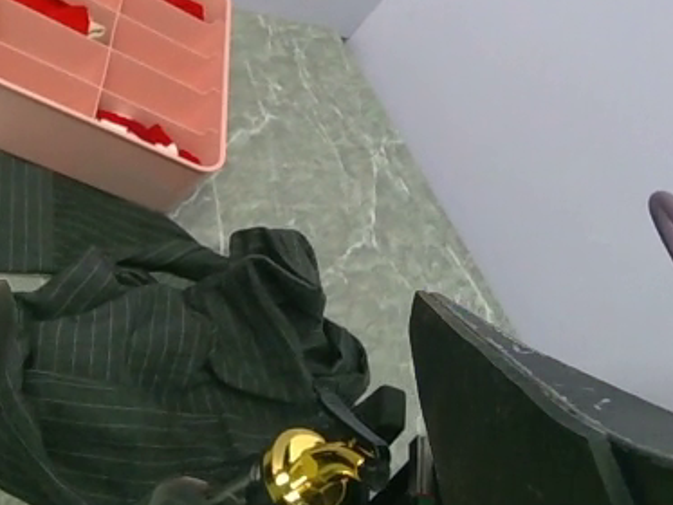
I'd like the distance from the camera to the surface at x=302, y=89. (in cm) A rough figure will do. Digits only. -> 94
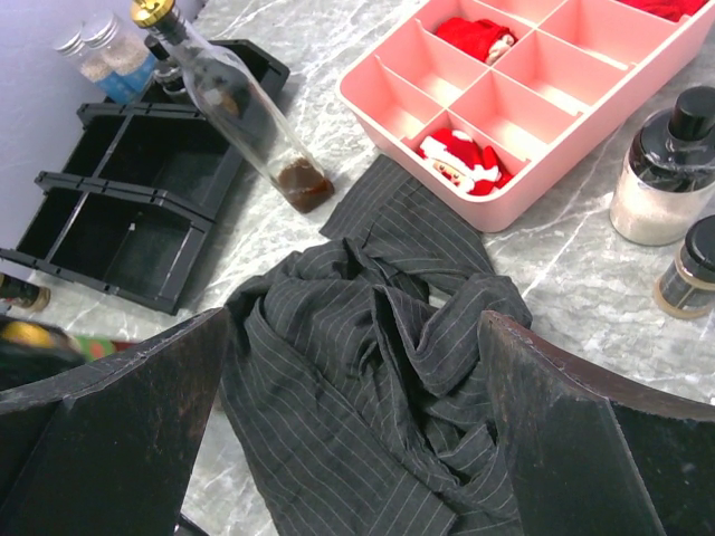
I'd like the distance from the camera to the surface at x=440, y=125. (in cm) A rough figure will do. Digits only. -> 43
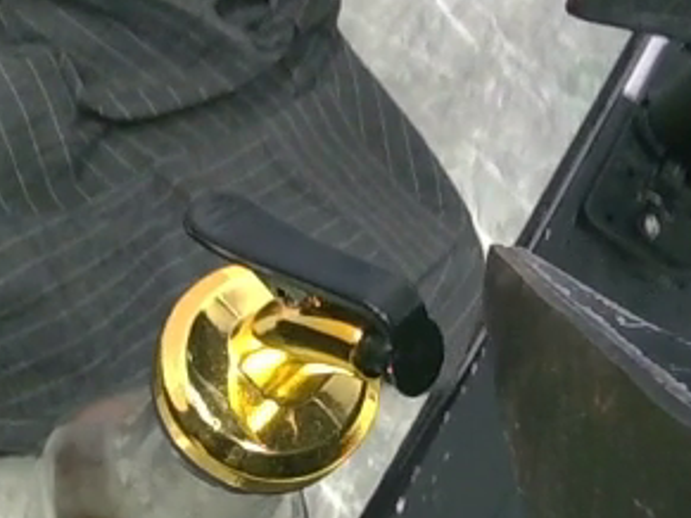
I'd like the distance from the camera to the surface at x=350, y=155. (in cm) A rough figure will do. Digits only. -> 48
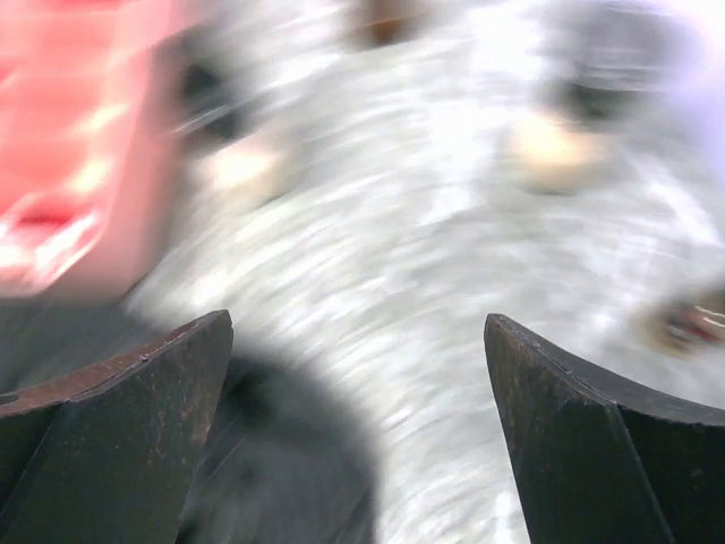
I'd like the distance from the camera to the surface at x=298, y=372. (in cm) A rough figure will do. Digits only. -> 31
